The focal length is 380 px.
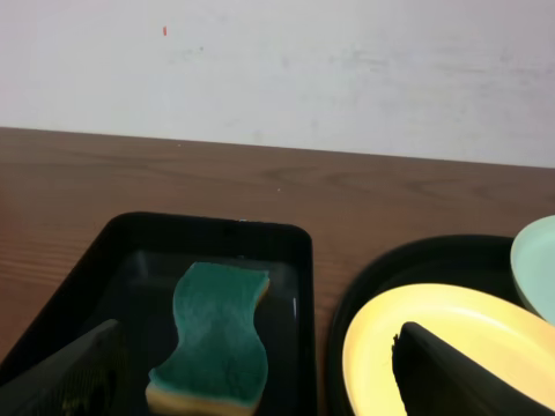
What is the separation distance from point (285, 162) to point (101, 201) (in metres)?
0.27

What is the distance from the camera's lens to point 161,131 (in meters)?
0.61

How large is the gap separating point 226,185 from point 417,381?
0.44 meters

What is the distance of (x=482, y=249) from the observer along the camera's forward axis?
39.6 cm

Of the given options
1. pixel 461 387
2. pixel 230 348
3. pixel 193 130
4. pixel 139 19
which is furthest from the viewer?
pixel 193 130

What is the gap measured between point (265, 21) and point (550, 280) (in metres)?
0.45

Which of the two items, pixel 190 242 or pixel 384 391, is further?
pixel 190 242

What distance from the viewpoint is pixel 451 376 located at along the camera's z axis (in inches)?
2.81

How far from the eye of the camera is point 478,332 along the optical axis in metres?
0.30

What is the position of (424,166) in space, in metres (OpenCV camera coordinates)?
(0.229, -0.064, 0.595)

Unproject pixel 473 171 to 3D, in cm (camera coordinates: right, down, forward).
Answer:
(30.2, -5.6, 59.0)

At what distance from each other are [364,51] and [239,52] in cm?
17.8

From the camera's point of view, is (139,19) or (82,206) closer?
(82,206)

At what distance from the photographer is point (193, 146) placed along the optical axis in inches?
23.90

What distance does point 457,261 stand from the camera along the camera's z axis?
0.39 meters

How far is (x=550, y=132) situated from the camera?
0.60 meters

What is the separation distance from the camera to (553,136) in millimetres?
604

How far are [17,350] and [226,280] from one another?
14.6 cm

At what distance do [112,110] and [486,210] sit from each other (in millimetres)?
572

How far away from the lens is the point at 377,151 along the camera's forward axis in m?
0.62

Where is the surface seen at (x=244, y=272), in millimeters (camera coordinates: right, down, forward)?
(-28, 53, 312)

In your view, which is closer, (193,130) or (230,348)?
(230,348)

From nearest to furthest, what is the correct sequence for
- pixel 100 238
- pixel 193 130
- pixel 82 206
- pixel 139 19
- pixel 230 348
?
pixel 230 348, pixel 100 238, pixel 82 206, pixel 139 19, pixel 193 130
